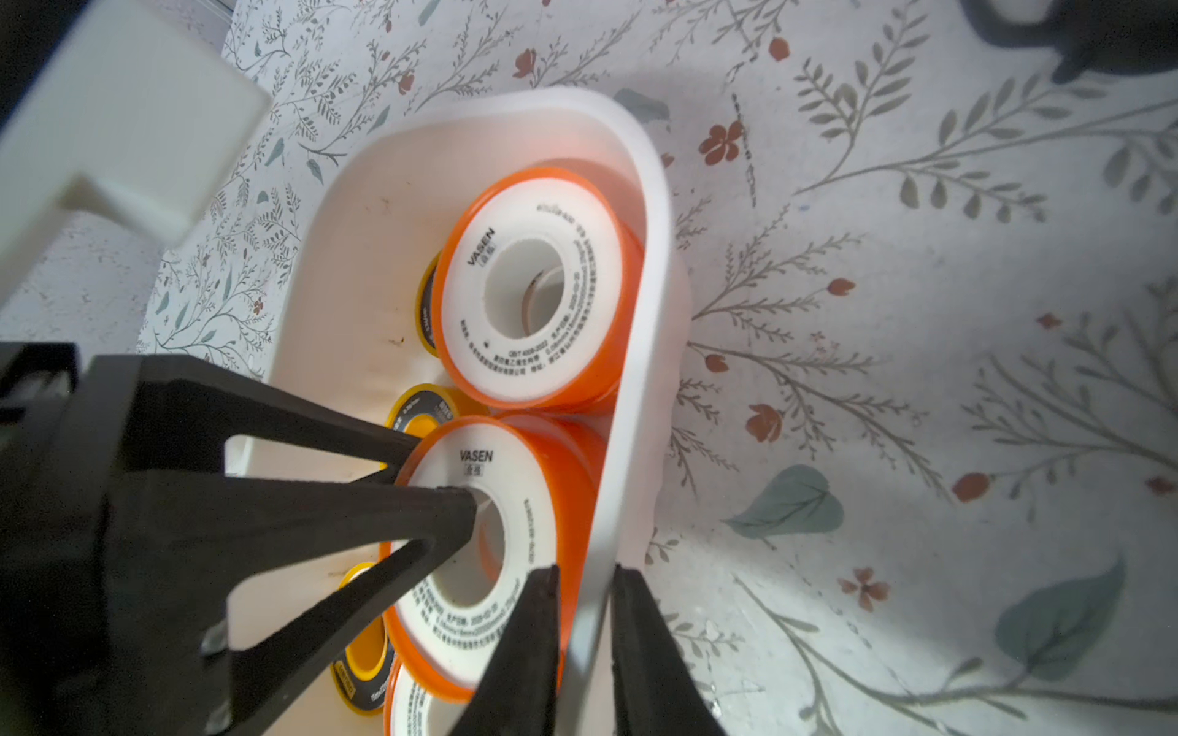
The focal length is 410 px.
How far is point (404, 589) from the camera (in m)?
0.11
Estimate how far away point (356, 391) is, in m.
0.20
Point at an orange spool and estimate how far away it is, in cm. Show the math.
Location: (542, 233)
Edges: (513, 408), (557, 168)
Size in the image = sqrt((557 - 513)**2 + (408 - 168)**2) = 244 px
Real size ~ 7.1 cm
Distance from the camera = focal length * real size / size in the image = 410 * 7.1 / 244 = 11.9 cm
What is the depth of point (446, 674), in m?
0.12
